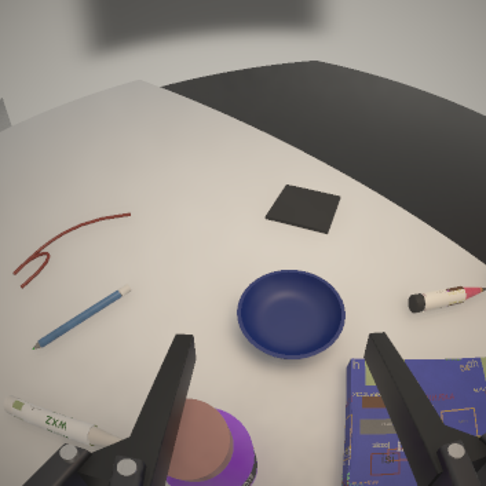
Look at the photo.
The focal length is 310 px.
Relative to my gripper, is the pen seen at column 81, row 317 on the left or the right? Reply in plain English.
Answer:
The lateral correction needed for the pen seen at column 81, row 317 is to the left.
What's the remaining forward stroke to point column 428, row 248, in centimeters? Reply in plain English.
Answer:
Point column 428, row 248 lies ahead of the gripper tips, along the gripper axis, by 18.9 centimeters.
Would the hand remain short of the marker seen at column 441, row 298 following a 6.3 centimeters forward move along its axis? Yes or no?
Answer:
Yes.
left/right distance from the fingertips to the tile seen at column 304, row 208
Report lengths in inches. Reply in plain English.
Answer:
Measured left/right from the fingertips, the tile seen at column 304, row 208 sits 1.8 inches right.
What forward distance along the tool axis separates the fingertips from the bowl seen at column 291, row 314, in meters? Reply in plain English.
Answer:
The approach depth from the fingertips to the bowl seen at column 291, row 314 is about 0.122 meters.
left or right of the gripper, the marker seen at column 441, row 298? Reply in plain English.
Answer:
Relative to the gripper, the marker seen at column 441, row 298 is on the right.
